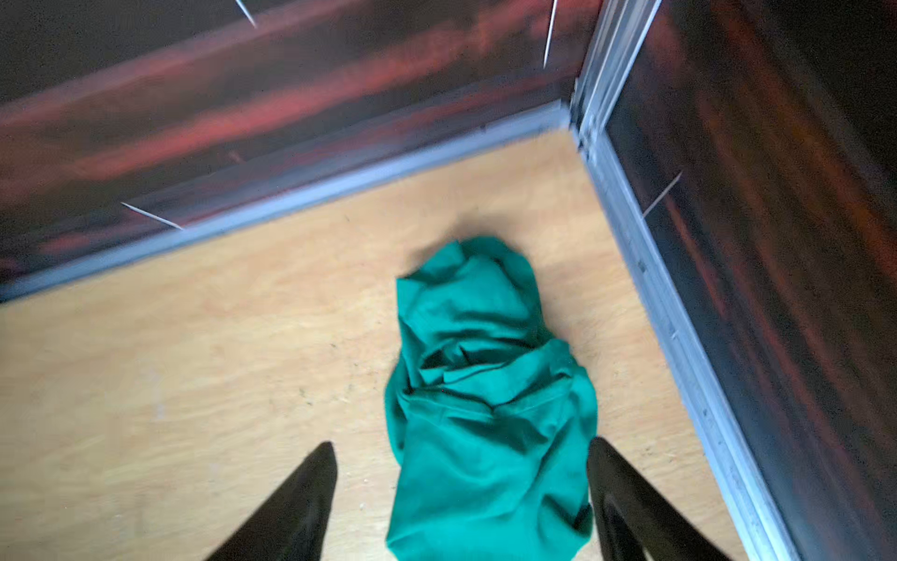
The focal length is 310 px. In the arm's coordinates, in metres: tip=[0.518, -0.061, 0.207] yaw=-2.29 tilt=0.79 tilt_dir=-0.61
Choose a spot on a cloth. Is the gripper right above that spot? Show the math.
Cloth: at (486, 398)
Where the gripper would land: (467, 417)
Offset right in the picture ≈ 0.013 m
Offset up in the picture ≈ 0.011 m
Picture right, in the arm's axes = (cos(yaw), sin(yaw)) = (cos(-2.29), sin(-2.29)) = (-0.659, -0.752)
Picture up, in the arm's axes = (-sin(yaw), cos(yaw)) = (0.752, -0.659)
Move = offset right · picture right + offset up · picture up = 0.013 · (-0.659, -0.752) + 0.011 · (0.752, -0.659) = (0.000, -0.017) m
Goal = tip + move = (0.518, -0.061) + (0.000, -0.017) = (0.518, -0.078) m
Distance to move = √(0.000² + (-0.017)²) = 0.017 m
Lined up (within 0.02 m)? 0.017 < 0.02, so yes
